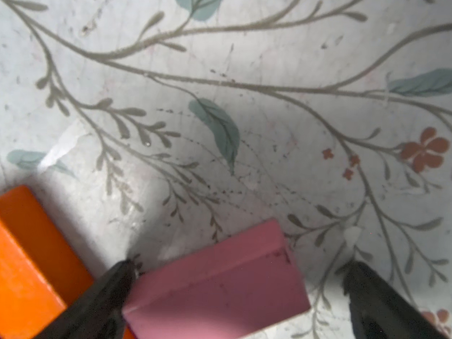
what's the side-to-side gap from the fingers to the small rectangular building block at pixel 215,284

left 0.010 m

